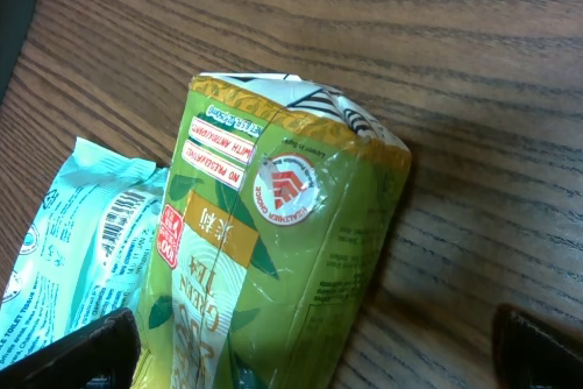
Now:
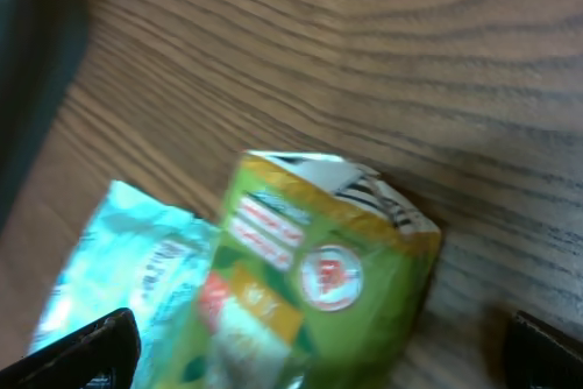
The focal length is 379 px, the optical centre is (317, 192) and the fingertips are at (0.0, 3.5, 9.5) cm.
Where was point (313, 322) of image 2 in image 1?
[268, 238]
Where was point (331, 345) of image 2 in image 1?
[287, 260]
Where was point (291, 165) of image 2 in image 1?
[242, 82]
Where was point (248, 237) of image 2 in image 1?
[199, 159]
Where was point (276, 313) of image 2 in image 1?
[230, 236]
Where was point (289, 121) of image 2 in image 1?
[251, 57]
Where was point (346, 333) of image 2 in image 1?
[304, 245]
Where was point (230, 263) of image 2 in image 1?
[183, 192]
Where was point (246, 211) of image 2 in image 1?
[196, 133]
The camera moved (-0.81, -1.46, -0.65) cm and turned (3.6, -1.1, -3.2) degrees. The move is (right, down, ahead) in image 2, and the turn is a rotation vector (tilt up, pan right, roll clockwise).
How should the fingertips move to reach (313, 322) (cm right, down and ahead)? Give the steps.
Match in image 1: (268, 238)
Lens distortion: small
With the camera's turn undone = (268, 238) rotated by (-3.6, 1.1, 3.2) degrees = (272, 260)
Parallax in y = 260 - 322 = -62 px
Pixels from centre = 260 - 192 = 68 px
Depth = (focal length · move down - pixels from centre · move ahead) / parallax = (379 · (-1.46) - 68 · (-0.65)) / (-62) = (-553.34 - (-44.2)) / (-62) = -509.14 / (-62) = 8.2 cm
Right of the camera = (x - centre x) · depth / focal length = (313 - 317) · 8.2 / 379 = -0.1 cm
Down from the camera = (y - centre y) · depth / focal length = (322 - 192) · 8.2 / 379 = 2.8 cm
Offset = (right, down, depth) - fingertips = (-0.1, 2.8, 8.2) - (0.0, 3.5, 9.5) = (-0.1, -0.7, -1.3) cm
Between the fingers? maybe
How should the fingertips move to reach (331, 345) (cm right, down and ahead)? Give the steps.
Match in image 1: (287, 260)
Lens distortion: small
With the camera's turn undone = (287, 260) rotated by (-3.6, 1.1, 3.2) degrees = (290, 283)
Parallax in y = 283 - 345 = -62 px
Pixels from centre = 283 - 192 = 91 px
Depth = (focal length · move down - pixels from centre · move ahead) / parallax = (379 · (-1.46) - 91 · (-0.65)) / (-62) = (-553.34 - (-59.15)) / (-62) = -494.19 / (-62) = 8.0 cm
Right of the camera = (x - centre x) · depth / focal length = (331 - 317) · 8.0 / 379 = 0.3 cm
Down from the camera = (y - centre y) · depth / focal length = (345 - 192) · 8.0 / 379 = 3.2 cm
Offset = (right, down, depth) - fingertips = (0.3, 3.2, 8.0) - (0.0, 3.5, 9.5) = (0.3, -0.3, -1.5) cm
Between the fingers? yes
